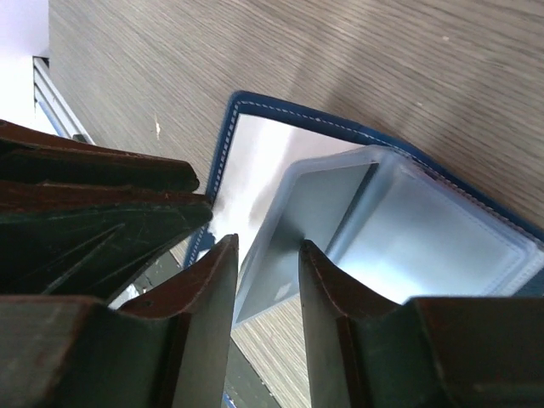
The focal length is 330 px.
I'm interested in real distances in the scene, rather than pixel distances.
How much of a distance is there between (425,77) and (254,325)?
7.89 inches

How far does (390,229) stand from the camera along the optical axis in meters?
0.155

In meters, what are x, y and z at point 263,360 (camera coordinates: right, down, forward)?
(-0.007, 0.119, 0.251)

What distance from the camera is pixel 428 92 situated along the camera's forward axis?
0.446 ft

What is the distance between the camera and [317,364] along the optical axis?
0.096 meters

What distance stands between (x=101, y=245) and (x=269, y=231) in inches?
2.45

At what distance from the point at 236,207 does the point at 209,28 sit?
142 mm

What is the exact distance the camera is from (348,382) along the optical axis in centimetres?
6.5

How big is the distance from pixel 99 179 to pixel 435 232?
0.144 metres

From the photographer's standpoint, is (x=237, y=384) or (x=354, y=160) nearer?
(x=354, y=160)

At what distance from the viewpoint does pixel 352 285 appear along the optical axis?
9.1 centimetres

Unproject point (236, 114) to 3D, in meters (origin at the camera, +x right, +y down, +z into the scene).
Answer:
(-0.014, -0.034, 0.128)

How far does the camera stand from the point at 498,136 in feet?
0.401

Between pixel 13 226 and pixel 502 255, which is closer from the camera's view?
pixel 13 226

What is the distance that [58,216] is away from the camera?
0.343 ft

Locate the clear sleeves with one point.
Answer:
[425, 246]

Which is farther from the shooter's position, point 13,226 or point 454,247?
point 454,247

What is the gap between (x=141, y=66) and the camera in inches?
11.71
